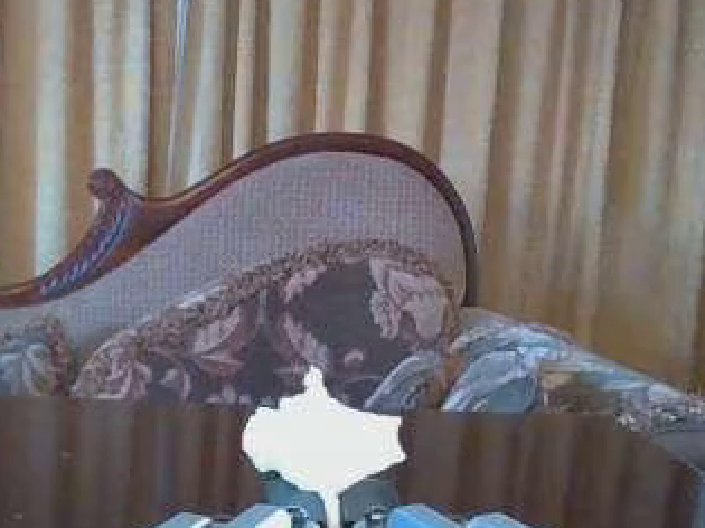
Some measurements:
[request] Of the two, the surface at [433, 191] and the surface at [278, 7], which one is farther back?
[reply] The surface at [278, 7], I'd say.
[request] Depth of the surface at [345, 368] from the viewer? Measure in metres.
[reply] About 1.59 m.
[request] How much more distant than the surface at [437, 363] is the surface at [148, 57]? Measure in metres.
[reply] 0.86 m more distance.
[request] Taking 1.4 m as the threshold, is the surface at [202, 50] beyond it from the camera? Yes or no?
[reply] yes
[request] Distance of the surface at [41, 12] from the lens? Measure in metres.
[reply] Roughly 2.21 m.
